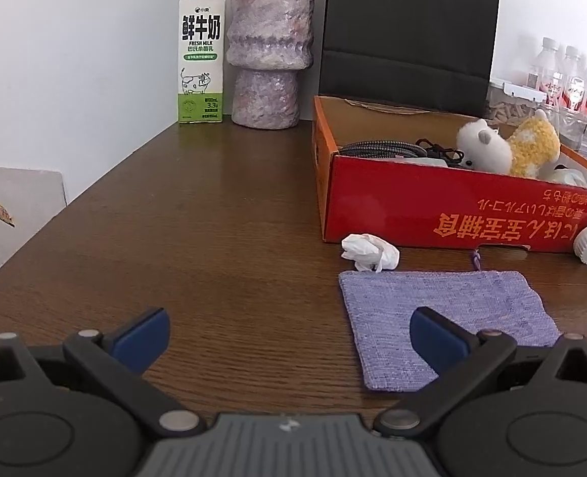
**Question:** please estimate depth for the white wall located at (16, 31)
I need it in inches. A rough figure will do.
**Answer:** 23 inches

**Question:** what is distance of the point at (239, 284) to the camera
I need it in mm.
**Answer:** 244 millimeters

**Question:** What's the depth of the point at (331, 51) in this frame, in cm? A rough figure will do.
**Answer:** 49 centimeters

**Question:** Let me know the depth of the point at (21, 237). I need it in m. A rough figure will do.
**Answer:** 0.86 meters

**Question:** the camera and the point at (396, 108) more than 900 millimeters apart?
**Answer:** no

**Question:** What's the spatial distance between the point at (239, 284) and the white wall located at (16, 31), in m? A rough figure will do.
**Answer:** 0.83 meters

